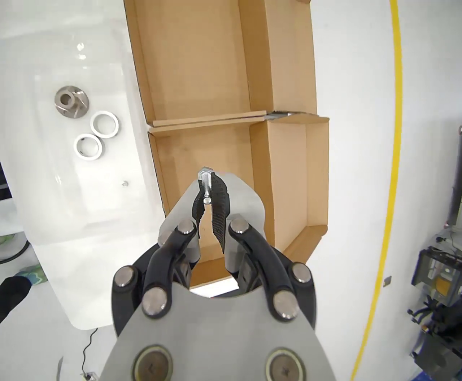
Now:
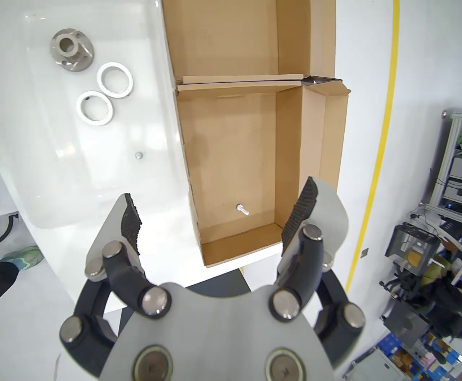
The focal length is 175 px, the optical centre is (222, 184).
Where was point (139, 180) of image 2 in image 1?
[124, 206]
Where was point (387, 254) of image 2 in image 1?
[413, 283]
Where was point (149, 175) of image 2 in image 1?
[132, 201]
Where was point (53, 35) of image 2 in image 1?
[57, 91]
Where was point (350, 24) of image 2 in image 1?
[348, 50]
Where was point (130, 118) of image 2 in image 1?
[117, 153]
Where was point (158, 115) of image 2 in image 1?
[140, 150]
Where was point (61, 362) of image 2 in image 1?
[65, 380]
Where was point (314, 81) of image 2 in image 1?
[279, 115]
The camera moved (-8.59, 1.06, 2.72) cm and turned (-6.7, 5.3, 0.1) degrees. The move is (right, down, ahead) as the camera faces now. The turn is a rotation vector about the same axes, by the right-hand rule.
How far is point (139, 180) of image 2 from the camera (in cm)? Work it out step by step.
In image 1: (124, 206)
Lens distortion: small
Corrected for the turn = (124, 206) rotated by (6.7, -5.3, -0.1) degrees = (102, 186)
Shift in x = 102 - 139 = -37 px
Pixels from centre = 102 - 222 = -120 px
Depth = (focal length × move right - pixels from centre × move ahead) / shift = (175 × (-8.59) - (-120) × 2.72) / (-37) = (-1503.25 - (-326.4)) / (-37) = -1176.85 / (-37) = 31.8 cm
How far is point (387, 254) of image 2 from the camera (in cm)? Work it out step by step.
In image 1: (413, 283)
Lens distortion: too large to triangulate
Depth by eye ≈ 222.4 cm
